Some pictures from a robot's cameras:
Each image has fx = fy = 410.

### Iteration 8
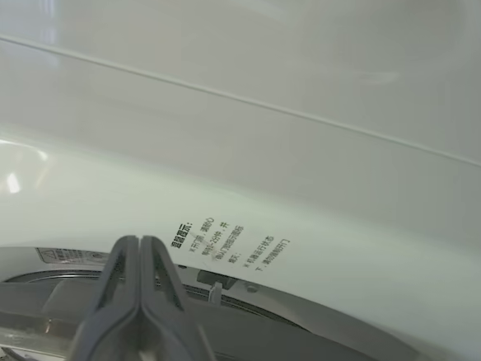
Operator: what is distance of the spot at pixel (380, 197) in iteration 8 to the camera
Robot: The depth is 6.5 inches.
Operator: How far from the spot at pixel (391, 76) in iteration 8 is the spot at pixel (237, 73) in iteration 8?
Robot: My estimate is 3.0 inches.

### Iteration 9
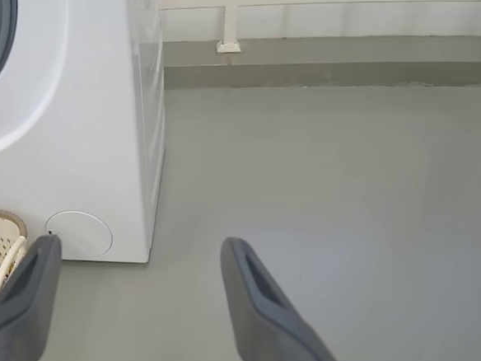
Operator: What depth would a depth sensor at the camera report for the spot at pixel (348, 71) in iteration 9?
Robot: It's about 50.2 inches away.
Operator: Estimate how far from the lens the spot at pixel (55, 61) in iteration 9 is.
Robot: The spot at pixel (55, 61) in iteration 9 sits about 16.9 inches away.
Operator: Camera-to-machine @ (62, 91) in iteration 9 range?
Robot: Maybe 17.2 inches.
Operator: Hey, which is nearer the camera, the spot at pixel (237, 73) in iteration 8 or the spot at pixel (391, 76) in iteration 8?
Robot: Closer: the spot at pixel (237, 73) in iteration 8
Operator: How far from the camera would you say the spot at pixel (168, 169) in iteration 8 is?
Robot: Its depth is about 5.4 inches.
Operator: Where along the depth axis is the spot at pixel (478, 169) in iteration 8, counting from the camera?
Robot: Estimated at 7.5 inches.
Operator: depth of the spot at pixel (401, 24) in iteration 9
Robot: Maybe 55.4 inches.
